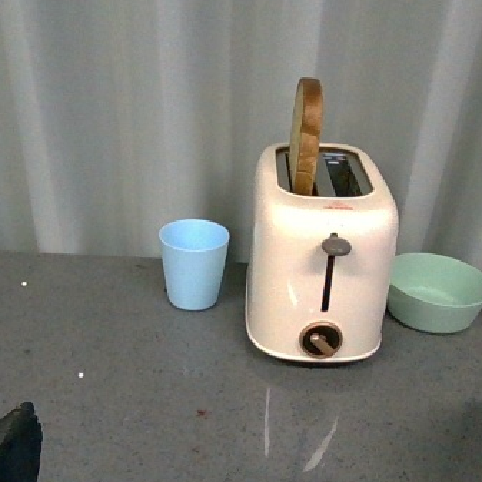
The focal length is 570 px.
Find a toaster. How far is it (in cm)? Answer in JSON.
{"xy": [323, 246], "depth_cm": 47.4}
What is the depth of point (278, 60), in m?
0.636
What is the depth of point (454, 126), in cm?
65.8
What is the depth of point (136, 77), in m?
0.659
